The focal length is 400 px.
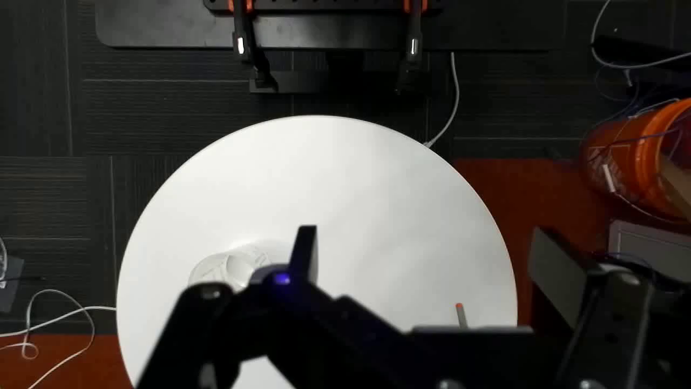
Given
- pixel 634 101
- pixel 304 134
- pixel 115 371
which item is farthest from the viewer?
pixel 115 371

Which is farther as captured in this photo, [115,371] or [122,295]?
[115,371]

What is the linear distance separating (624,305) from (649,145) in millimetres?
1175

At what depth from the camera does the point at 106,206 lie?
137.1 cm

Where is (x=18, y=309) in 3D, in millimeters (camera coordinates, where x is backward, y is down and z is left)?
(-1413, 407, 1172)

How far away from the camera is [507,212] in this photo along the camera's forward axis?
1.358m

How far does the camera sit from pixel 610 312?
0.094 metres

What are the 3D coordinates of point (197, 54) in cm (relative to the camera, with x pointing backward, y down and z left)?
(-133.2, -47.3, 50.7)

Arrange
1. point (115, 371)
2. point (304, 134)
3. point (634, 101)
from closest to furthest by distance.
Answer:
point (304, 134) → point (634, 101) → point (115, 371)

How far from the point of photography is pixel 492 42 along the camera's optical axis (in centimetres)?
79.9

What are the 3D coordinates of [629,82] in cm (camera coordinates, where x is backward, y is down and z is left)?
(-132.2, -37.5, -93.4)

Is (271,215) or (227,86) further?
(227,86)

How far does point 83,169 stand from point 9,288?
513mm

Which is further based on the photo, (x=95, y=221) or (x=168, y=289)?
(x=95, y=221)

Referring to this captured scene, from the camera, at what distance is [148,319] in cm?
60.5

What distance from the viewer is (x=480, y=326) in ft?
1.986

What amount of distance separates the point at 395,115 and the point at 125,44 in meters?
0.809

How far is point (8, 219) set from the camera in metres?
1.388

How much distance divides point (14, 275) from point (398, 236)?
150.6 centimetres

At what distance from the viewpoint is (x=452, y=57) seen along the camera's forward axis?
4.330 feet

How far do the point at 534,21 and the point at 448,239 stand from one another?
0.509 meters

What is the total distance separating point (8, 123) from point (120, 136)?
1.277 feet

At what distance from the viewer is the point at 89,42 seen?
133.0 cm
